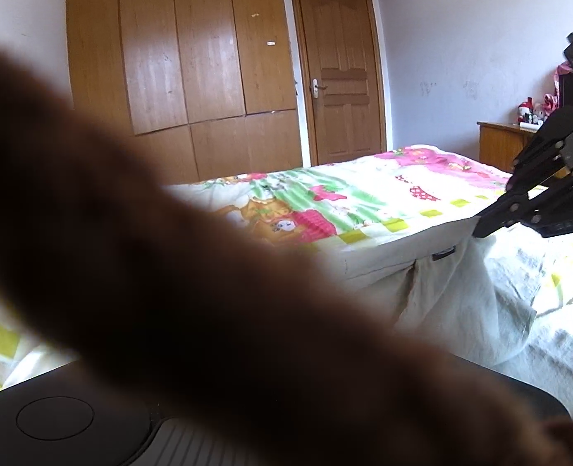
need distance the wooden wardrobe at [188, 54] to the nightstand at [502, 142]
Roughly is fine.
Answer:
2.1 meters
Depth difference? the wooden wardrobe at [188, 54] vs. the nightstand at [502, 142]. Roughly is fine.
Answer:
0.5 meters
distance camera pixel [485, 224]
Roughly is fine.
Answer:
0.2 meters
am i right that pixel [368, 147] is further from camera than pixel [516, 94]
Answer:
Yes
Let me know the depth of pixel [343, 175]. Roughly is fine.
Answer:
1.1 meters
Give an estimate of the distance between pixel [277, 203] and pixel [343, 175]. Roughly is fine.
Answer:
0.3 meters
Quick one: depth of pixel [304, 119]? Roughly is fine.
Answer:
2.9 meters
